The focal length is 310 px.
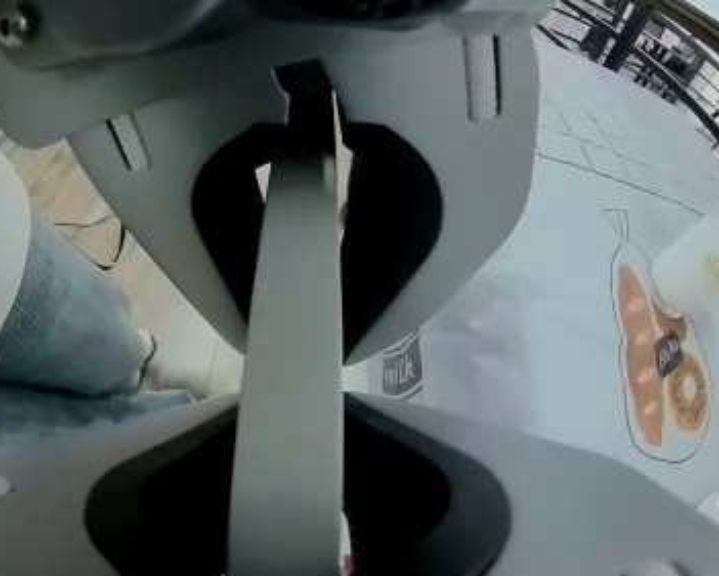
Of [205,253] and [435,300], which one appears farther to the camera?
[435,300]

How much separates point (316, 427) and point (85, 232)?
4.242 ft

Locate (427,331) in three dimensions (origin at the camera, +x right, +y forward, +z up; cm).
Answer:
(4.3, 20.0, -2.7)

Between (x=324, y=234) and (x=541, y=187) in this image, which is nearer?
(x=324, y=234)

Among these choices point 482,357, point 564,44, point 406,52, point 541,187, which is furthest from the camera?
point 564,44

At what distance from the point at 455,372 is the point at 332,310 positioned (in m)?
0.124

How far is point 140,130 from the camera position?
5.4 cm

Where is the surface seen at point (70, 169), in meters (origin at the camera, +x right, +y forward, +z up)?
(-1.278, 0.944, 0.496)

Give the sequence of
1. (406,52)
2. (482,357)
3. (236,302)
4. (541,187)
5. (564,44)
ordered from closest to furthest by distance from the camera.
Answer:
(406,52), (236,302), (482,357), (541,187), (564,44)

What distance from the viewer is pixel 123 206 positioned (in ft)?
0.222

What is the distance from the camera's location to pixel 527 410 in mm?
146

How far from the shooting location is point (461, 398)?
153 millimetres

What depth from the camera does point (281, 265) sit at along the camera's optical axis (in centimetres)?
6.0

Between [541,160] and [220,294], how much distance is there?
271 mm

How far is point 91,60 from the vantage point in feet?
0.119

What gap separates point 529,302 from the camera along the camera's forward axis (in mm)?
173

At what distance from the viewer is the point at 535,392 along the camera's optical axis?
5.93 inches

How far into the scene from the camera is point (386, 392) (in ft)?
0.863

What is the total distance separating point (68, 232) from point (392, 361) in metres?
1.264

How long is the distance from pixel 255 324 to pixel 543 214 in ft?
0.734

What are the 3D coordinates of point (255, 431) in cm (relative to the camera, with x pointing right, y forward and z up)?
(-1.6, 4.6, -2.3)

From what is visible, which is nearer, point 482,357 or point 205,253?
point 205,253
